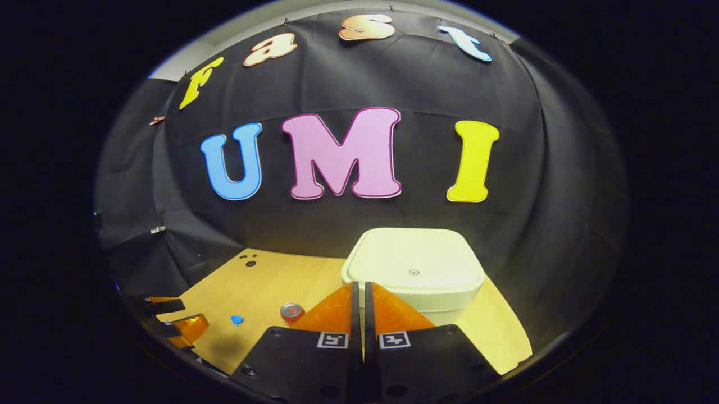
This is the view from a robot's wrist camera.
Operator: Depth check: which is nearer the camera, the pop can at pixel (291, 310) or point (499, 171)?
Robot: the pop can at pixel (291, 310)
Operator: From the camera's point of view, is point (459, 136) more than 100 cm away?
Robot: no
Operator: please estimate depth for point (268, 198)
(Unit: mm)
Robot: 597 mm
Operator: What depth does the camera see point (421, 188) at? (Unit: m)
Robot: 0.524 m
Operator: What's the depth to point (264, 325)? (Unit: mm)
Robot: 353 mm
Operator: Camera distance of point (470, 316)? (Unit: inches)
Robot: 13.0 in
